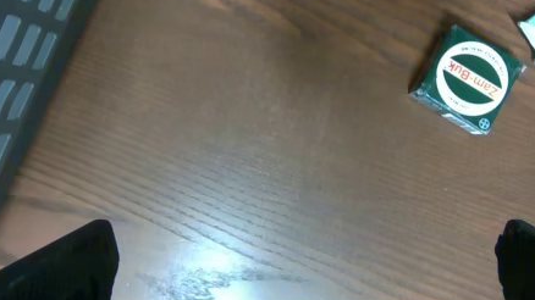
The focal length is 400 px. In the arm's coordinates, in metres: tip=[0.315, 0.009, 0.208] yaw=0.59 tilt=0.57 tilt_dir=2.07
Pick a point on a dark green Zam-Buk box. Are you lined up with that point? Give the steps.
Dark green Zam-Buk box: pixel (473, 72)
Spot straight below the gripper: (283, 175)
Offset right in the picture ≈ 0.141 m
Offset up in the picture ≈ 0.080 m
Picture right, in the arm's axes = (cos(yaw), sin(yaw)) = (cos(0.59), sin(0.59)) = (0.831, 0.556)
Picture up, in the arm's axes = (-sin(yaw), cos(yaw)) = (-0.556, 0.831)
Move = offset right × picture right + offset up × picture up = 0.141 × (0.831, 0.556) + 0.080 × (-0.556, 0.831) = (0.073, 0.145) m
New position = tip + move = (0.315, 0.009) + (0.073, 0.145) = (0.388, 0.154) m
Distance to move = √(0.073² + 0.145²) = 0.162 m
Lined up (within 0.02 m)? 0.162 ≥ 0.02, so no
